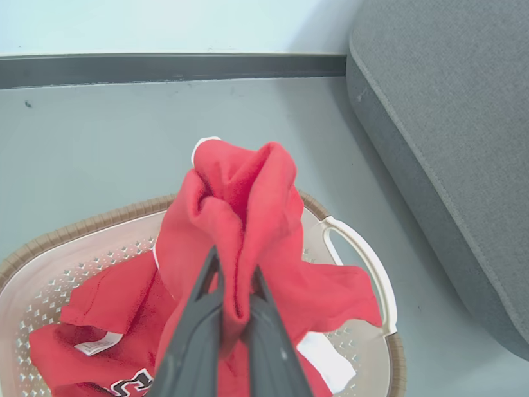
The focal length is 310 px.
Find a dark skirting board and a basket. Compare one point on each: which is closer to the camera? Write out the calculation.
Dark skirting board: pixel (74, 71), depth ≈ 46.0 cm
Basket: pixel (9, 300), depth ≈ 22.5 cm
Depths: 22.5 < 46.0
Closer to the camera: basket
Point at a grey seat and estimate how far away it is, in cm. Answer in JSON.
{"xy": [511, 158], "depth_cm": 31.6}
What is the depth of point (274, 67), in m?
0.571
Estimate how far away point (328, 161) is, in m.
0.529
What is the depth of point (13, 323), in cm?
23.0
